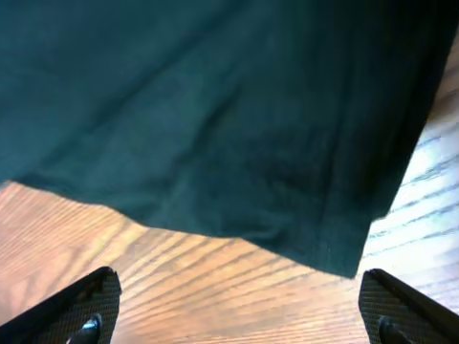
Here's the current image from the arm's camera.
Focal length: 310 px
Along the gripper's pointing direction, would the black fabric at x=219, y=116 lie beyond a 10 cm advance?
No
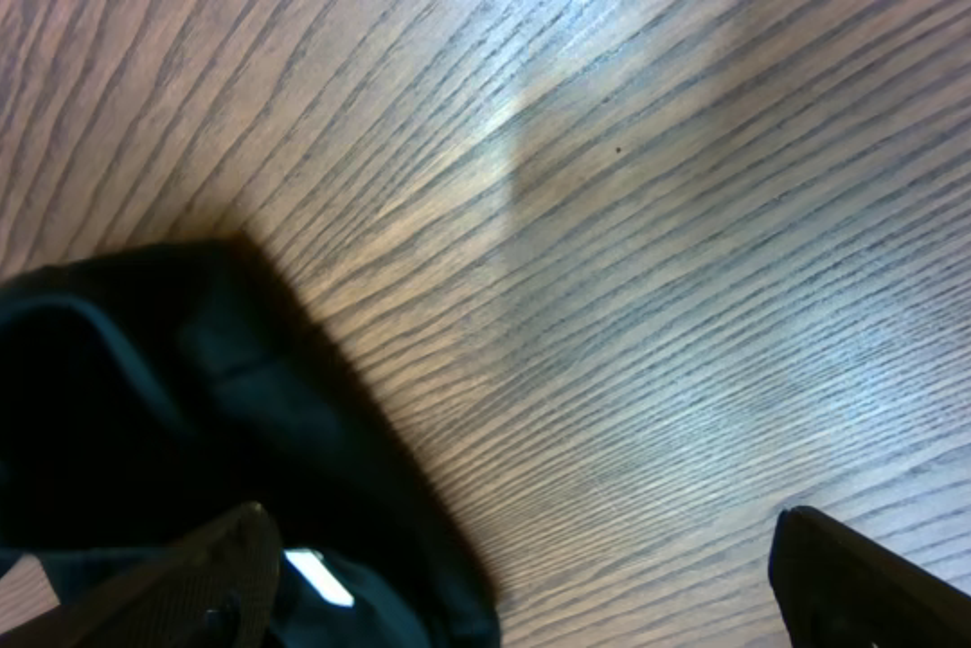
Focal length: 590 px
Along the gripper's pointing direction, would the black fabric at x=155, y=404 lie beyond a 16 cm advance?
No
